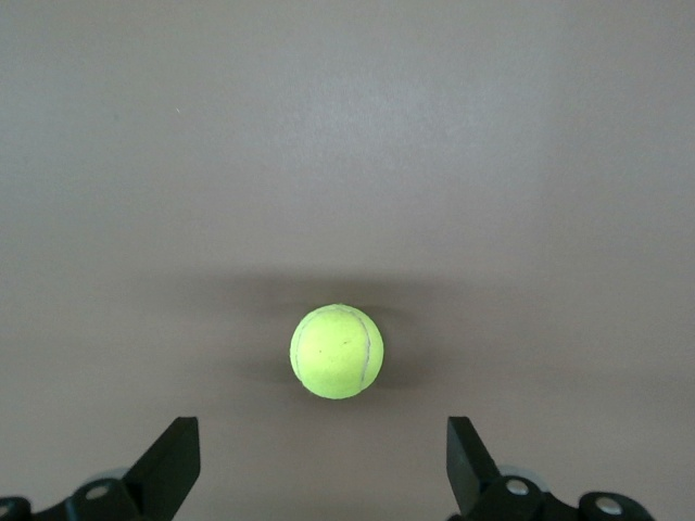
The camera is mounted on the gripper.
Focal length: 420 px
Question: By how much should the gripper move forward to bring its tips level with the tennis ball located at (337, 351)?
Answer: 11.1 centimetres from the fingertips.

